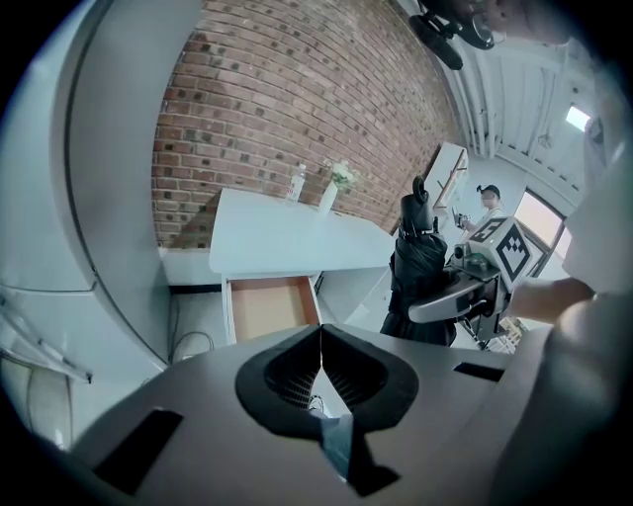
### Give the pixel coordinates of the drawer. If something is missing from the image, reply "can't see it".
(266, 306)

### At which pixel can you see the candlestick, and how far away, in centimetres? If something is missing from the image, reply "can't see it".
can't see it

